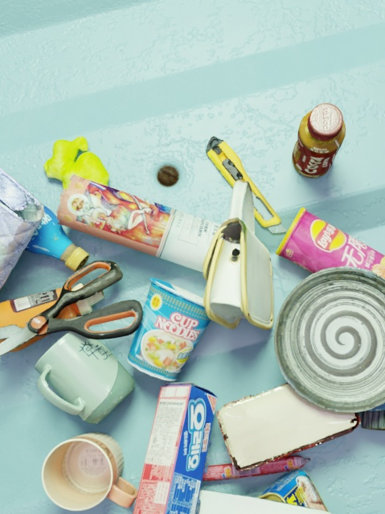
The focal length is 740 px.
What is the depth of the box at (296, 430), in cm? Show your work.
Edge pixels: (230, 458), (358, 415)
Real size ≈ 16.9 cm
Size in the image = √((358 − 230)² + (458 − 415)²) = 135 px
Distance = focal length × real size / size in the image = 740 × 16.9 / 135 = 92.6 cm
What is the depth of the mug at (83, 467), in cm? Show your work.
Edge pixels: (43, 488), (136, 489)
Real size ≈ 11.4 cm
Size in the image = √((136 − 43)² + (489 − 488)²) = 93 px
Distance = focal length × real size / size in the image = 740 × 11.4 / 93 = 90.7 cm
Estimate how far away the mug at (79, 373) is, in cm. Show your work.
Edge pixels: (50, 346), (112, 410)
Real size ≈ 11.1 cm
Size in the image = √((112 − 50)² + (410 − 346)²) = 89 px
Distance = focal length × real size / size in the image = 740 × 11.1 / 89 = 92.3 cm
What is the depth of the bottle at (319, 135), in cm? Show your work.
Edge pixels: (330, 103), (306, 177)
Real size ≈ 9.8 cm
Size in the image = √((330 − 306)² + (177 − 103)²) = 78 px
Distance = focal length × real size / size in the image = 740 × 9.8 / 78 = 93.0 cm
